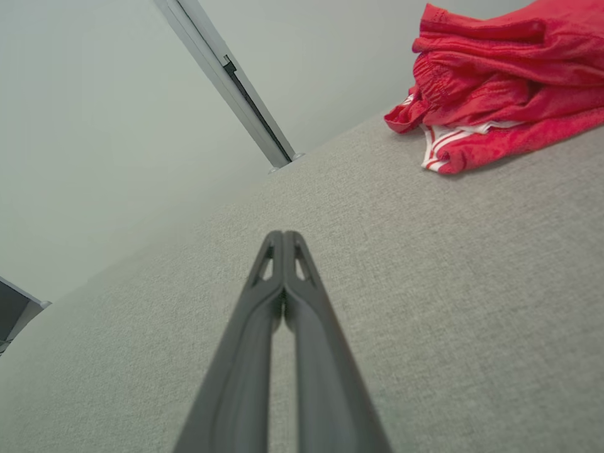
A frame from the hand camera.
Query: distance camera the point at [535, 92]
No need to be exact.
Result: ~9 inches
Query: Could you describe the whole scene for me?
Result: A gripper with its two fingers together points out over a plain greyish surface with a fine texture. A crumpled heap of red cloth with some white striped trim lies at the upper right. Behind it is a pale, plain background crossed by a slanted metallic strip, and there is a small dark shape at the left edge.
Query: The point at [601, 168] or the point at [224, 311]: which one is nearer the camera?
Result: the point at [601, 168]
Query: What's the z-distance of the spot at pixel [527, 82] from the camera? No need to be exact.
Result: ~9 inches
Query: Estimate the real-world distance between the point at [308, 53] and the spot at pixel [527, 82]. No need to be exact.
Result: ~18 inches
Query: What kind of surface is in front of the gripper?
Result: It is a plain, greyish surface with a fine, fabric-like texture.
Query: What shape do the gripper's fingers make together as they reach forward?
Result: A narrow, pointed wedge
